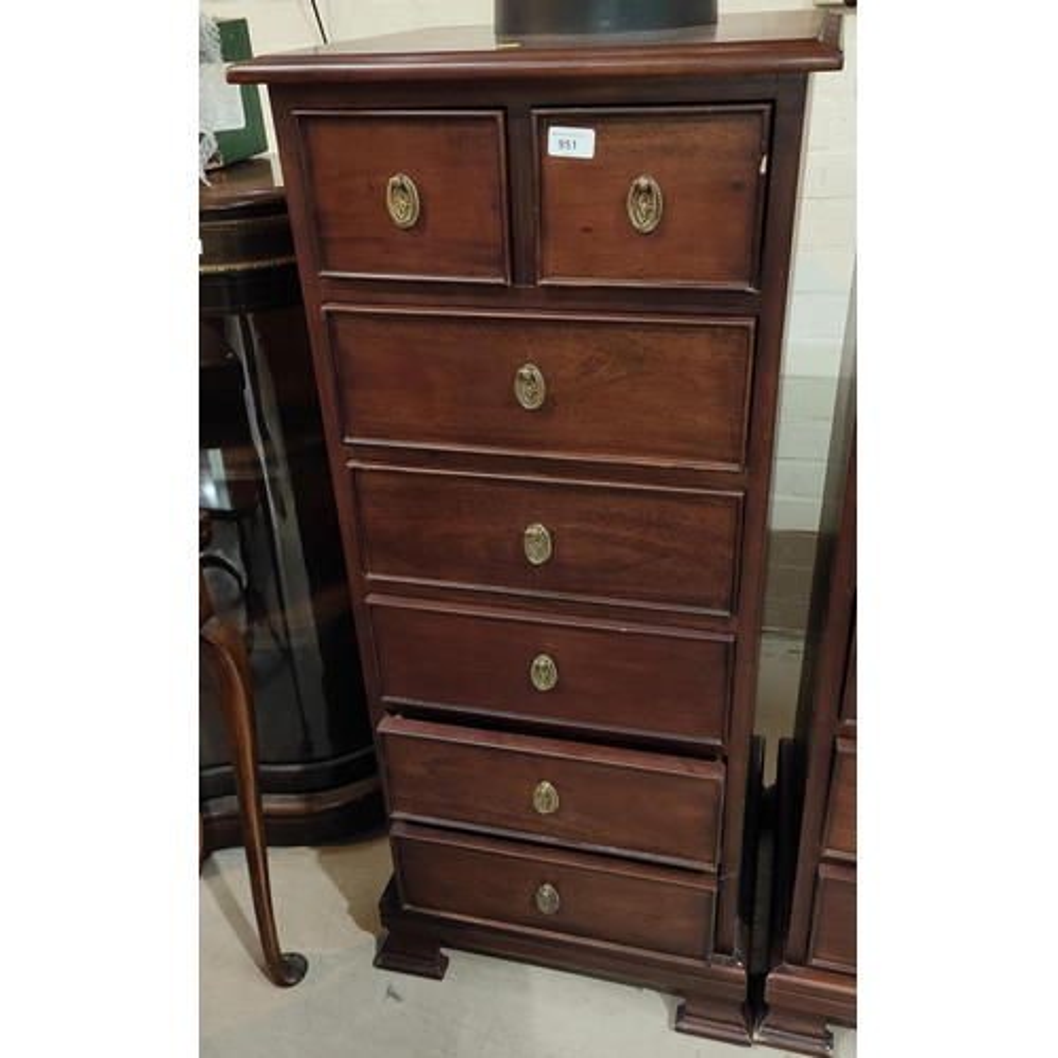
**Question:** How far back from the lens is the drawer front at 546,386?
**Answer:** 142 centimetres

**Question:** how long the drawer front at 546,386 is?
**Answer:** 39 centimetres

